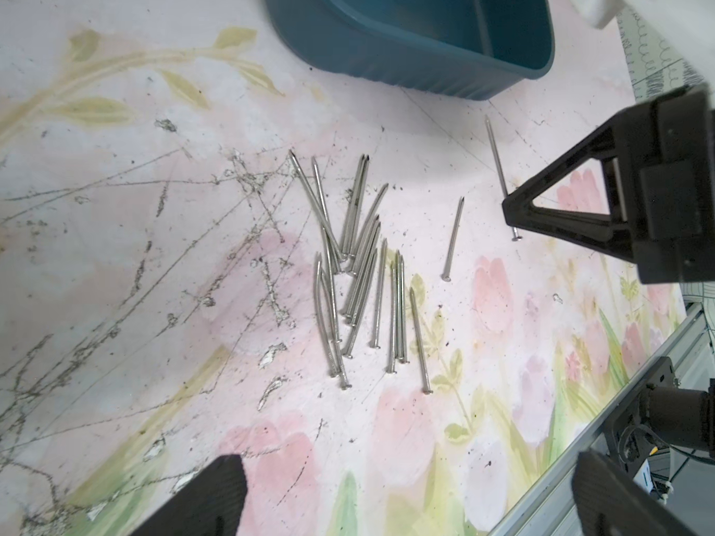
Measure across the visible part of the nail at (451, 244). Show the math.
Physical size: about 7.1 cm
Opposite edges: (445, 280), (459, 199)
Size in the image = sqrt((459 - 445)^2 + (280 - 199)^2) = 82 px
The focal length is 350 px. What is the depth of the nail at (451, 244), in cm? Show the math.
Depth = focal length * physical size / size in the image = 350 * 7.1 / 82 = 30.3 cm
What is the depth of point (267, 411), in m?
0.200
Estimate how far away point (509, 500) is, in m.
0.302
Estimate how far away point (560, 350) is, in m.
0.373
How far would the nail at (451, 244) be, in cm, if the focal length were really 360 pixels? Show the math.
Depth = focal length * physical size / size in the image = 360 * 7.1 / 82 = 31.2 cm
